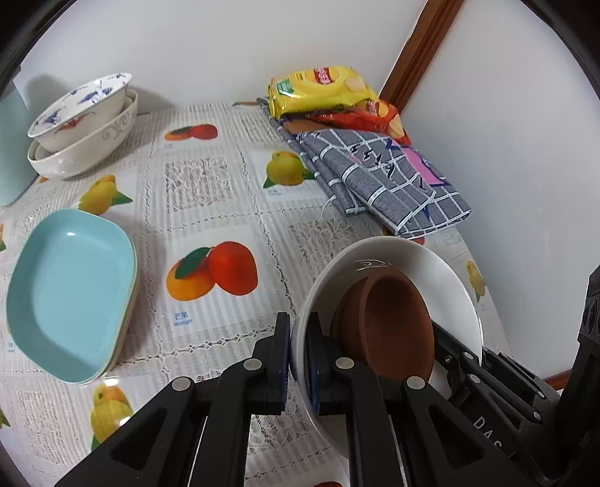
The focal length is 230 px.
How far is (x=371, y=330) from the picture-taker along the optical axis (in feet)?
0.395

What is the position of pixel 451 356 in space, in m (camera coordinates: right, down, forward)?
(0.091, 0.056, 0.104)

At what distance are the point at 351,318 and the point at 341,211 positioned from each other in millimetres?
196

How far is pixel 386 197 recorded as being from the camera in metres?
0.228

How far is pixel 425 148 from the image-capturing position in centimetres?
47.3

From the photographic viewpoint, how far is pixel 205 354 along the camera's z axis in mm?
164

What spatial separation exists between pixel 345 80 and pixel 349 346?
0.399m

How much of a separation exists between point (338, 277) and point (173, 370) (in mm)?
147

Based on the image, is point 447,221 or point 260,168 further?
point 447,221

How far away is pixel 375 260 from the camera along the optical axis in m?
0.125

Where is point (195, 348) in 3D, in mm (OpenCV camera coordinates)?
(-81, 70, 164)

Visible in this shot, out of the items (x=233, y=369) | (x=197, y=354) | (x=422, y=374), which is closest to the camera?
(x=233, y=369)

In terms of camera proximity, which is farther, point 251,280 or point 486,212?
point 486,212

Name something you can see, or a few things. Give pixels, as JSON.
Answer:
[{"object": "folded cloth", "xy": [379, 176]}]

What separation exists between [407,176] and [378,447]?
1.198ft

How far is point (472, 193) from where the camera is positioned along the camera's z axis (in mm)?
394

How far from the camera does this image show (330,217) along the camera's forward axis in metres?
0.267

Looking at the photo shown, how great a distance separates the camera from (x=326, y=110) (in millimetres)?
345
